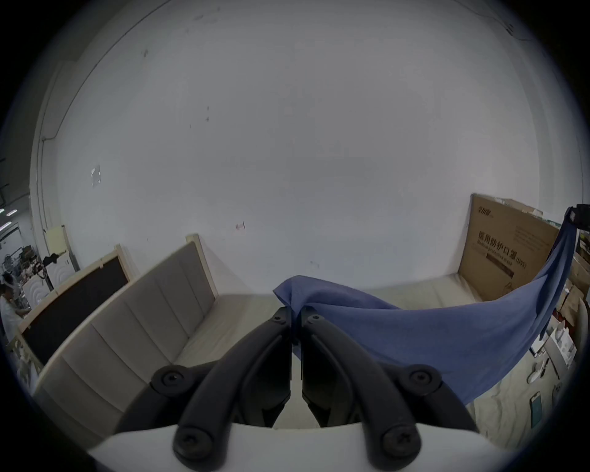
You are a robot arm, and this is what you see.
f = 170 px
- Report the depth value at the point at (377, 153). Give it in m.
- 0.630 m
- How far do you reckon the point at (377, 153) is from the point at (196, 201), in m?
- 0.868 m
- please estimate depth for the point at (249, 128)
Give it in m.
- 0.640 m
